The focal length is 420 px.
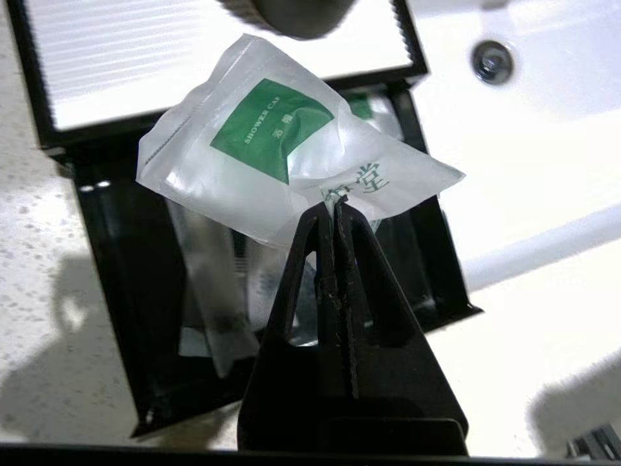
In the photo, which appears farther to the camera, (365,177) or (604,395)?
(604,395)

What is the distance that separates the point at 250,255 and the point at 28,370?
0.15 meters

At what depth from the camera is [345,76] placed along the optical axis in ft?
0.91

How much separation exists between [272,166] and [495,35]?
0.47 metres

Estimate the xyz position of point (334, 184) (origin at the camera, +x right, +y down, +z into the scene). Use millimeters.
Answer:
(8, -17, 150)

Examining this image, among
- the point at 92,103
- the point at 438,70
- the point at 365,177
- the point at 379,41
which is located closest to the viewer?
the point at 365,177

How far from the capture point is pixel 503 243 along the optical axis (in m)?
0.46

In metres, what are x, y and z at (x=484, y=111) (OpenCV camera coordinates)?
(0.202, -0.141, 0.495)

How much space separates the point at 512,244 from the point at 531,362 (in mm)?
173

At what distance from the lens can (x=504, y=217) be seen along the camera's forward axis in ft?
1.54

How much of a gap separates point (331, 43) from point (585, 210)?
37.8 centimetres

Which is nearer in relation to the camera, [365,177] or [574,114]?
[365,177]

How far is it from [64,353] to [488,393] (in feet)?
0.95

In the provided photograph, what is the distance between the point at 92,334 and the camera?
0.857 feet

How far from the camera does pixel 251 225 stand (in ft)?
0.50

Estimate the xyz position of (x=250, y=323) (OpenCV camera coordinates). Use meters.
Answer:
(-0.035, 0.053, 0.244)

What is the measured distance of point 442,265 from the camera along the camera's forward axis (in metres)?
0.31

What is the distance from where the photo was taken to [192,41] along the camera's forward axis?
0.27 metres

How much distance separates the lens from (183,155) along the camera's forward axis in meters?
0.16

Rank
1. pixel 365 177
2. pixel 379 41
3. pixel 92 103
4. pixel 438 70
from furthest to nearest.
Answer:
pixel 438 70
pixel 379 41
pixel 92 103
pixel 365 177

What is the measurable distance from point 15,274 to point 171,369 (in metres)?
0.11

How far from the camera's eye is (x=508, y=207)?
474 millimetres

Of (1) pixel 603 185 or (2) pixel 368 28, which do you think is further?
(1) pixel 603 185
